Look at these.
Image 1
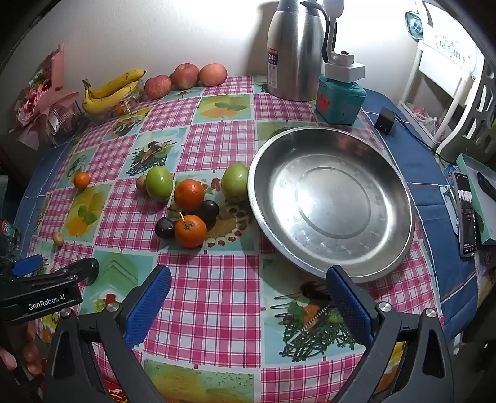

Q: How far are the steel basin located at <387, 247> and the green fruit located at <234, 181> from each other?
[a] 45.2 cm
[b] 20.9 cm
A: b
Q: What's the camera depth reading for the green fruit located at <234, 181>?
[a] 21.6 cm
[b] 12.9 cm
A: a
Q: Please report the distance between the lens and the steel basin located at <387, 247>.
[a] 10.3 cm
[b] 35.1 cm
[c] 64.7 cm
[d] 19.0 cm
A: d
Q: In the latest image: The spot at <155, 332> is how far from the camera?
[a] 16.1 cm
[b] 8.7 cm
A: a
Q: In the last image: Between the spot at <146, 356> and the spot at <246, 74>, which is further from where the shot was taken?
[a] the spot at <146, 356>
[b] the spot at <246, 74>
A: b
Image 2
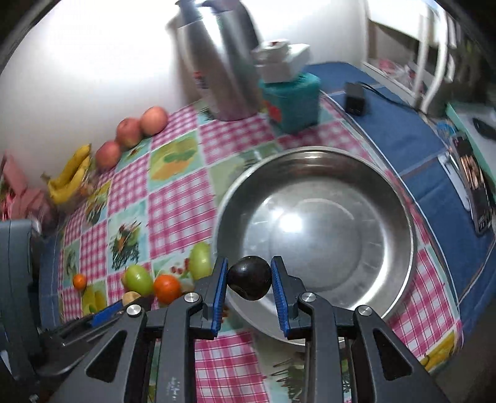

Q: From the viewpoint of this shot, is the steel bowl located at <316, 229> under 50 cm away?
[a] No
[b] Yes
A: b
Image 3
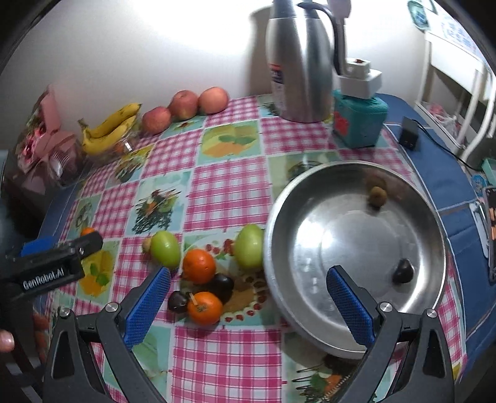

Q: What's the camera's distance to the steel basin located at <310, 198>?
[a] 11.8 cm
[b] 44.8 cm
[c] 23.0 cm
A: c
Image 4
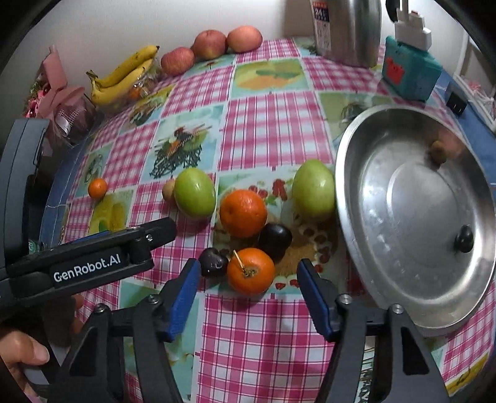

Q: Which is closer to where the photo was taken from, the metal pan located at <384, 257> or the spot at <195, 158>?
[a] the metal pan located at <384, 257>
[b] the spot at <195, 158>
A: a
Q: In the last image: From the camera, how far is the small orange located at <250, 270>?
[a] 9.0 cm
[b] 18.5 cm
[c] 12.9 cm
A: c
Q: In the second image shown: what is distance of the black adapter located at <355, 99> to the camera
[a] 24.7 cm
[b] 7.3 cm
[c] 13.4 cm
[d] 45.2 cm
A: a
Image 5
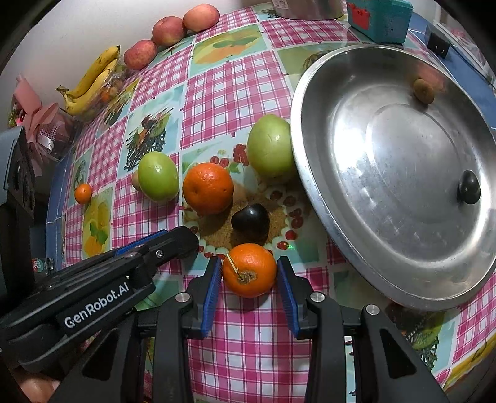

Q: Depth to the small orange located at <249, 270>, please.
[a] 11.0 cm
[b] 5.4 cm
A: a
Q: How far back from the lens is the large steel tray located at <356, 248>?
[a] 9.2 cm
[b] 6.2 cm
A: a
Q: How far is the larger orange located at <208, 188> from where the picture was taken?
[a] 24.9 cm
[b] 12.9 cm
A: b
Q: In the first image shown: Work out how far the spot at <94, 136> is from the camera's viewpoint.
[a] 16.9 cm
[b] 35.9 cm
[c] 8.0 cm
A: b
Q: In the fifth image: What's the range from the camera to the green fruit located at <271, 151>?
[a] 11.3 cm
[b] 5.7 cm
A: a
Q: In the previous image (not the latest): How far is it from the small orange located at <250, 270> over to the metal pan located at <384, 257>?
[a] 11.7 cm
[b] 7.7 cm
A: a
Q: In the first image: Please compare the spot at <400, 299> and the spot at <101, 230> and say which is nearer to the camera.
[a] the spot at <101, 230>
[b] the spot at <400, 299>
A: b
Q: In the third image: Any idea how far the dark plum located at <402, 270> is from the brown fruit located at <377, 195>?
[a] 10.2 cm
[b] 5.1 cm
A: a
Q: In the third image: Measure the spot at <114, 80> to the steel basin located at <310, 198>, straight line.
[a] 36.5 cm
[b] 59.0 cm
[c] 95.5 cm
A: b
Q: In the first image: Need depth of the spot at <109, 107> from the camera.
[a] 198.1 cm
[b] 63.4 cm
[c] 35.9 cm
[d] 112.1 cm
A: c
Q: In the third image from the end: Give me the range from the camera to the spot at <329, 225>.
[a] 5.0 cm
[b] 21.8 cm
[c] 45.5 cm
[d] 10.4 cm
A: b
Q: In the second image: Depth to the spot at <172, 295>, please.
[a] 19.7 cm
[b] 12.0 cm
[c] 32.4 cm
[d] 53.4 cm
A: a
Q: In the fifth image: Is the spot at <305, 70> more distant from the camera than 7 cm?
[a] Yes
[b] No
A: a
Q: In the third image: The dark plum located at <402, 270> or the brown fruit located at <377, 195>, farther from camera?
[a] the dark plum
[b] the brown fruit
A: b
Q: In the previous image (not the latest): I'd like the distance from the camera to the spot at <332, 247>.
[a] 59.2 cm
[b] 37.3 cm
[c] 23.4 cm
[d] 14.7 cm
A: d
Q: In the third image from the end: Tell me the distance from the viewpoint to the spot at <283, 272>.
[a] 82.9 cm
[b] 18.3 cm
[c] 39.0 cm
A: b
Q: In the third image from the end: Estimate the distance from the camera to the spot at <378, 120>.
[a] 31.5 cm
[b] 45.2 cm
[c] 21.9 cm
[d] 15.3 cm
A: c
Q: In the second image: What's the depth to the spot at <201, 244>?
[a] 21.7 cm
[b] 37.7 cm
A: a
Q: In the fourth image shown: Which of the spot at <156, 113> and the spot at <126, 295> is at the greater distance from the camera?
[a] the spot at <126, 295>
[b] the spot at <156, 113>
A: b
